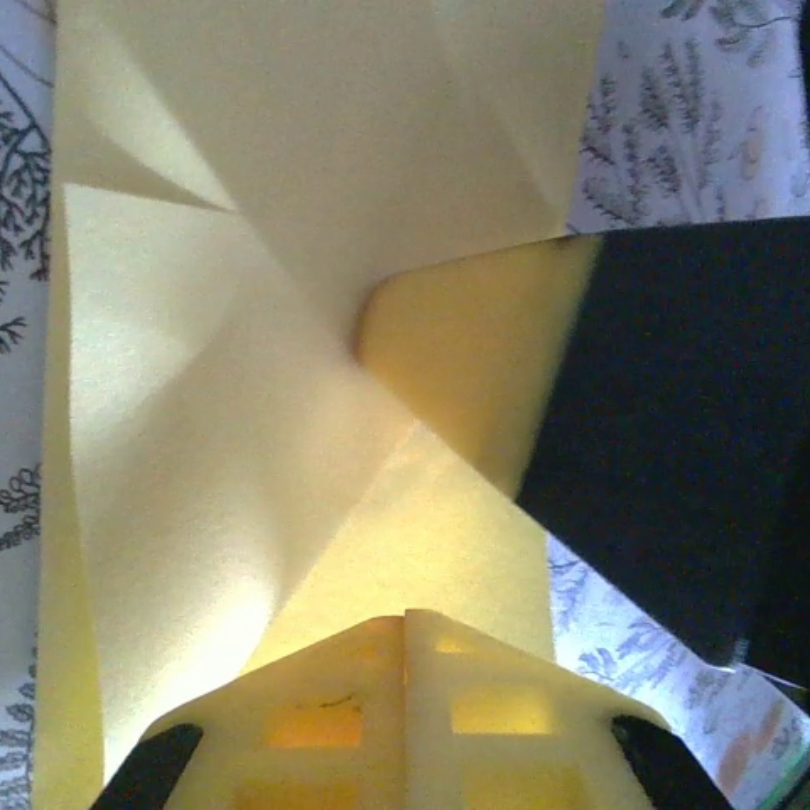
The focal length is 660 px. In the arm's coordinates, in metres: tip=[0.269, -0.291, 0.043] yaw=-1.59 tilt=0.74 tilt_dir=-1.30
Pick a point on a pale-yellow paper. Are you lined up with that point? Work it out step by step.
Pale-yellow paper: pixel (265, 156)
Spot straight below the gripper: (302, 576)
Error right in the picture ≈ -0.003 m
Error up in the picture ≈ 0.068 m
Picture right, in the arm's axes = (cos(yaw), sin(yaw)) = (cos(-1.59), sin(-1.59)) = (-0.019, -1.000)
Picture up, in the arm's axes = (-sin(yaw), cos(yaw)) = (1.000, -0.019)
Move = error right * picture right + error up * picture up = -0.003 * (-0.019, -1.000) + 0.068 * (1.000, -0.019) = (0.068, 0.002) m
Goal = tip + move = (0.269, -0.291) + (0.068, 0.002) = (0.337, -0.289) m
Length of the move = sqrt(0.068^2 + 0.002^2) = 0.068 m
Lined up (within 0.02 m)? 0.068 >= 0.02, so no
